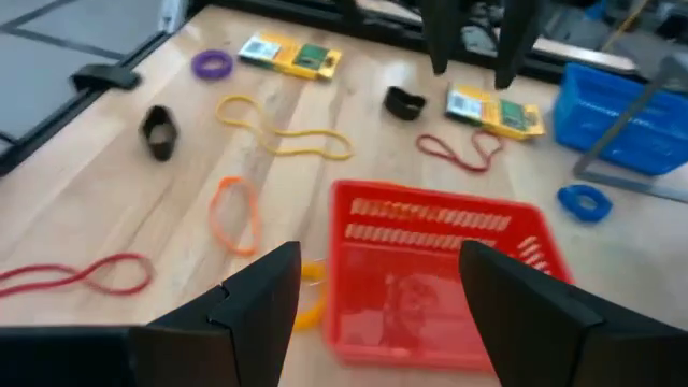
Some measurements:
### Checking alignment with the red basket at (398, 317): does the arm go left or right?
right

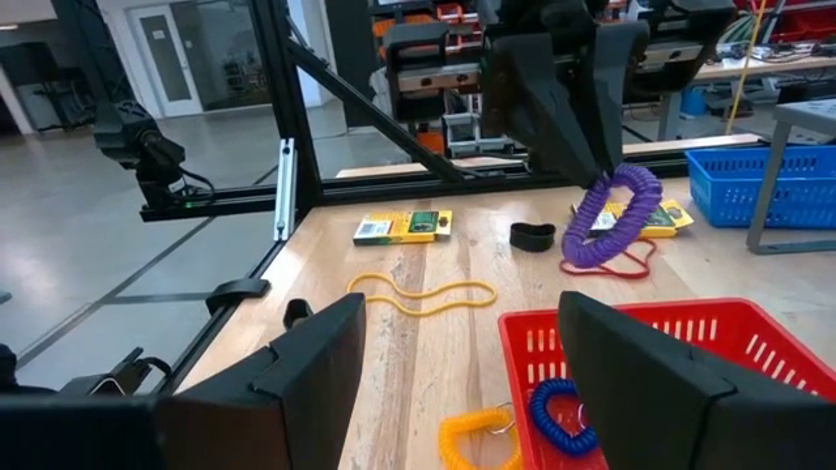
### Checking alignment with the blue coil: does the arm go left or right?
right

